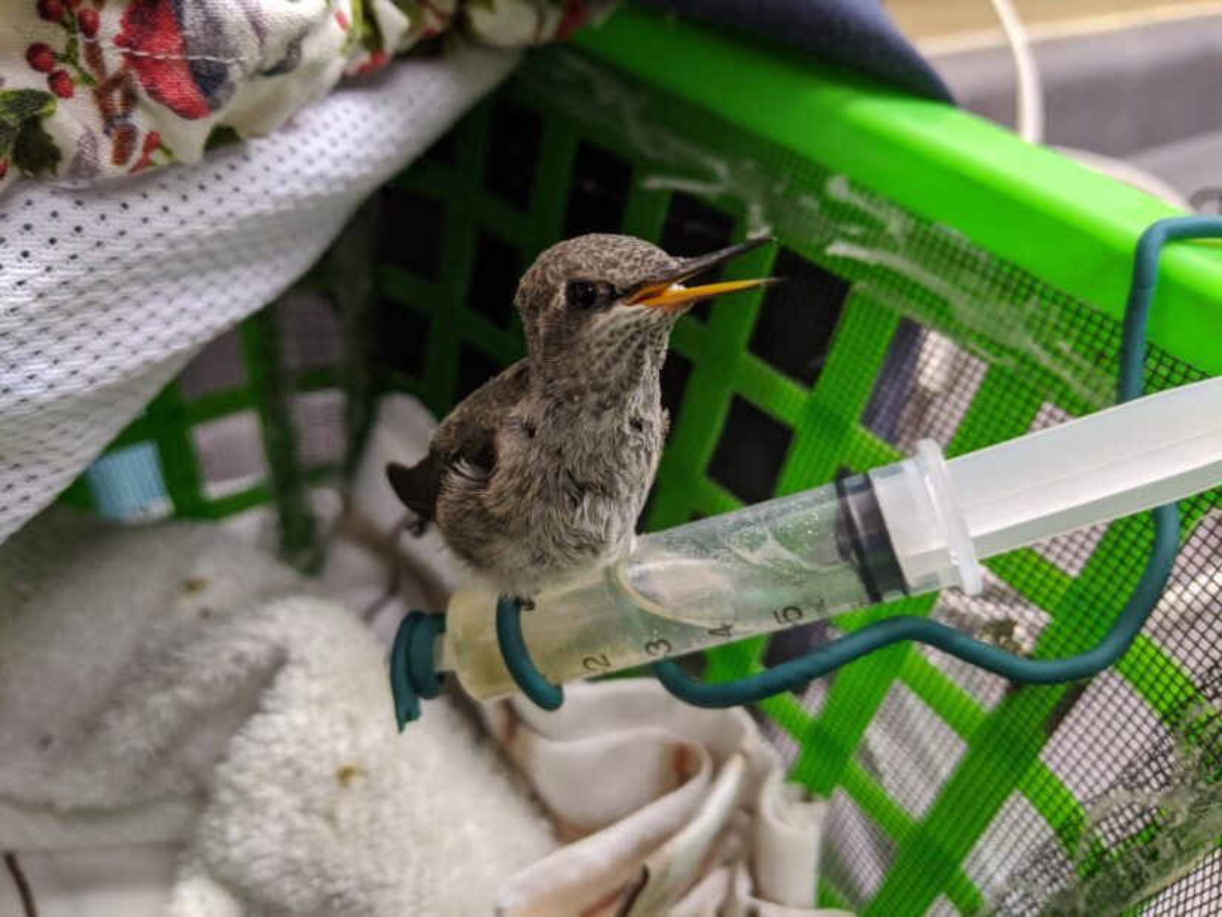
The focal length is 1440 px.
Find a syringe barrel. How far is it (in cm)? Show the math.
Pixel: (690, 591)
Edge pixels: (442, 662), (882, 534)
Span in the image = √((882 - 442)² + (662 - 534)²) = 458 px
True span ≈ 5.0 cm
Distance = focal length × true span / span in the image = 1440 × 5.0 / 458 = 15.7 cm
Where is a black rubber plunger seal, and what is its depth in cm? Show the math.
Pixel: (868, 538)
Edge pixels: (847, 476), (887, 594)
Span in the image = √((887 - 847)² + (594 - 476)²) = 125 px
True span ≈ 1.3 cm
Distance = focal length × true span / span in the image = 1440 × 1.3 / 125 = 15.0 cm
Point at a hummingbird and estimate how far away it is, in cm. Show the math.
Pixel: (565, 418)
Edge pixels: (476, 578), (659, 249)
Span in the image = √((659 - 476)² + (578 - 249)²) = 376 px
True span ≈ 3.8 cm
Distance = focal length × true span / span in the image = 1440 × 3.8 / 376 = 14.6 cm
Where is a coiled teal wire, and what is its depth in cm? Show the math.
Pixel: (895, 625)
Edge pixels: (403, 720), (1221, 234)
Span in the image = √((1221 - 403)² + (720 - 234)²) = 951 px
True span ≈ 10.4 cm
Distance = focal length × true span / span in the image = 1440 × 10.4 / 951 = 15.7 cm
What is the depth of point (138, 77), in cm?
14.7
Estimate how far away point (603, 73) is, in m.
0.209
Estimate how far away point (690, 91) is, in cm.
19.7
